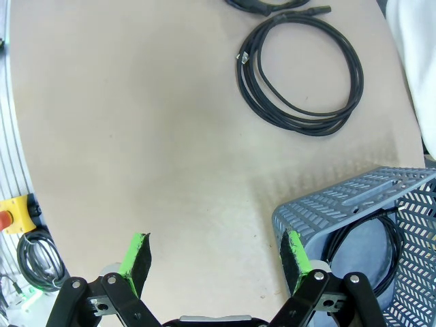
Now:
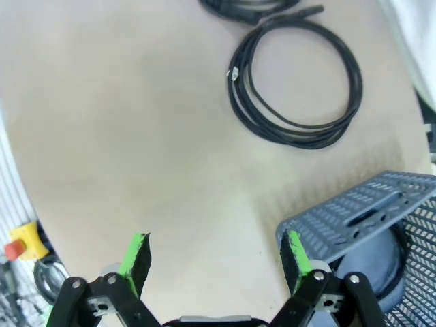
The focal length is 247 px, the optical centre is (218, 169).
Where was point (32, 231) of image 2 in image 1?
[21, 204]
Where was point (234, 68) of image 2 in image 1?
[244, 53]
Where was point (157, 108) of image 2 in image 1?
[167, 82]
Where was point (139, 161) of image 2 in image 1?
[144, 131]
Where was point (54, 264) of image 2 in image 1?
[40, 241]
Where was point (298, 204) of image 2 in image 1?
[295, 189]
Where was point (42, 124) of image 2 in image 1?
[50, 89]
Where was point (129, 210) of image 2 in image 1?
[127, 180]
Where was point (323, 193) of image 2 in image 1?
[321, 181]
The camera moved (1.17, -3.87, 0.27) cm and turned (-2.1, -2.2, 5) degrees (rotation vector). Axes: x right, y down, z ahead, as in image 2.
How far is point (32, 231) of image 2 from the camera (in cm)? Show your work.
Match in image 1: (21, 204)
Lens distortion: too large to triangulate
Depth by eye ~ 39.7 cm
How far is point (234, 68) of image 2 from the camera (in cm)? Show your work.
Match in image 1: (244, 53)
Lens distortion: too large to triangulate
Depth by eye ~ 26.5 cm
